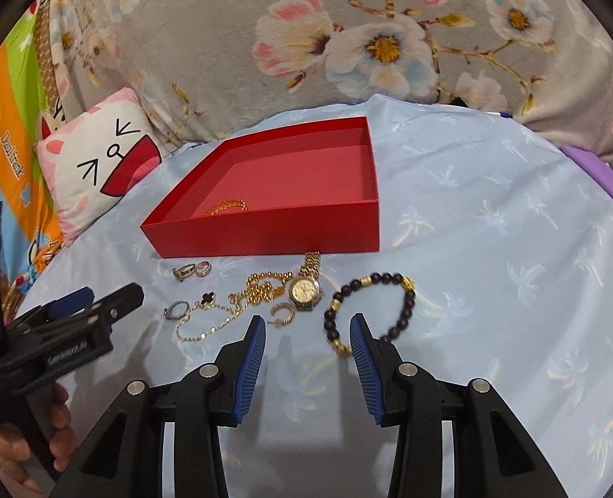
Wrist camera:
From the lens, the spot at pixel (277, 184) is about 324 mm away.
A straight line from the spot at pixel (335, 357) to the spot at pixel (319, 378) would be 17 mm long.
The direct distance between the spot at pixel (277, 184) and the spot at pixel (416, 372) works out to 293 mm.
From the viewpoint of this photo, the spot at pixel (243, 327) is 174 mm away.
In this photo, of the spot at pixel (319, 378) and the spot at pixel (416, 372), the more distant one is the spot at pixel (319, 378).
The distance between the lens and the spot at pixel (344, 242) is 200 mm.
The distance from the camera to the spot at pixel (302, 189) is 302 mm.
